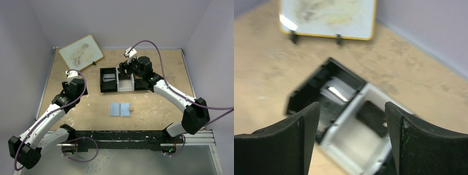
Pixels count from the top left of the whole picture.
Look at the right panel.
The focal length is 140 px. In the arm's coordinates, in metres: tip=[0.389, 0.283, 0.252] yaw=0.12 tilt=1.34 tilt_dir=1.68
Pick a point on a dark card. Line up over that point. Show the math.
Dark card: at (373, 117)
Where the gripper would land: (349, 135)
Offset right in the picture ≈ 0.061 m
Offset up in the picture ≈ 0.044 m
Picture right, in the arm's axes = (cos(yaw), sin(yaw)) = (cos(0.12), sin(0.12)) = (0.993, 0.120)
Picture up, in the arm's axes = (-sin(yaw), cos(yaw)) = (-0.120, 0.993)
Move = offset right × picture right + offset up × picture up = 0.061 × (0.993, 0.120) + 0.044 × (-0.120, 0.993) = (0.055, 0.051) m
New position = tip + move = (0.389, 0.283) + (0.055, 0.051) = (0.444, 0.334) m
Distance to move = √(0.055² + 0.051²) = 0.075 m
Lined up before moving (within 0.02 m)? 0.075 ≥ 0.02, so no
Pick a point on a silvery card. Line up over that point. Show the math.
Silvery card: at (338, 93)
Where the gripper would land: (349, 135)
Offset right in the picture ≈ -0.032 m
Offset up in the picture ≈ 0.113 m
Picture right, in the arm's axes = (cos(yaw), sin(yaw)) = (cos(0.12), sin(0.12)) = (0.993, 0.120)
Picture up, in the arm's axes = (-sin(yaw), cos(yaw)) = (-0.120, 0.993)
Move = offset right × picture right + offset up × picture up = -0.032 × (0.993, 0.120) + 0.113 × (-0.120, 0.993) = (-0.045, 0.108) m
New position = tip + move = (0.389, 0.283) + (-0.045, 0.108) = (0.344, 0.391) m
Distance to move = √((-0.045)² + 0.108²) = 0.117 m
Lined up before moving (within 0.02 m)? 0.117 ≥ 0.02, so no
